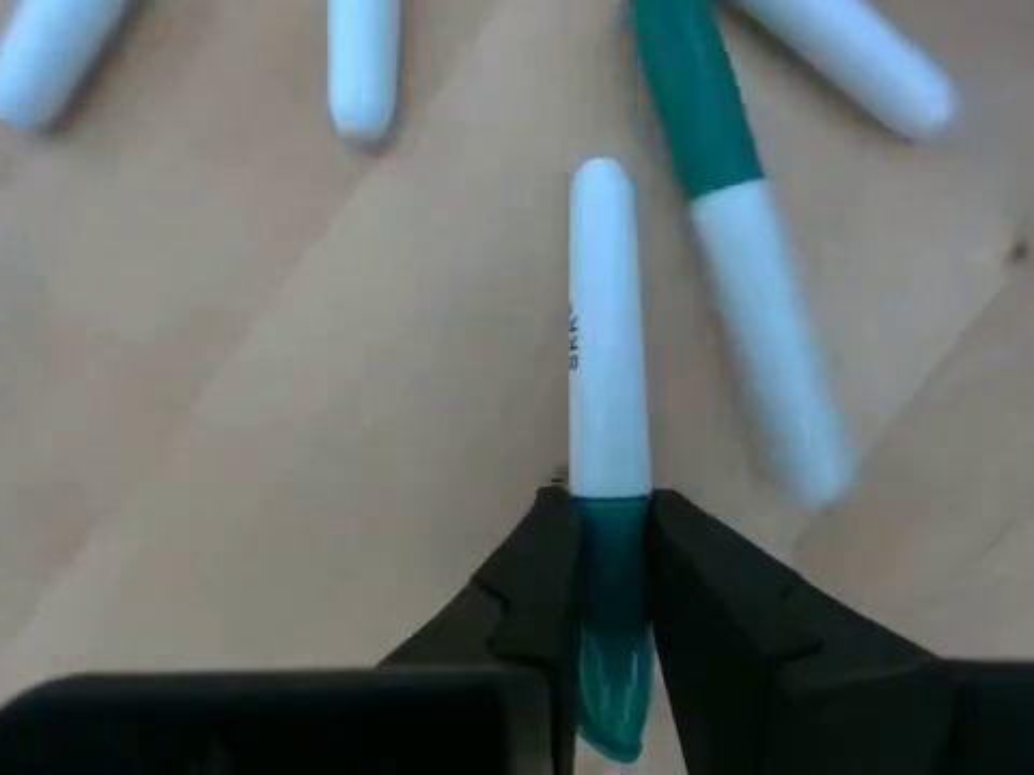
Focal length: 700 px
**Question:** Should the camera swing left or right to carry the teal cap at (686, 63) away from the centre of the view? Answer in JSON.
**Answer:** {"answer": "left"}

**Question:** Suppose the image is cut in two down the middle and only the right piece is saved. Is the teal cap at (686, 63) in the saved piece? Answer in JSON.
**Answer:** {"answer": "yes"}

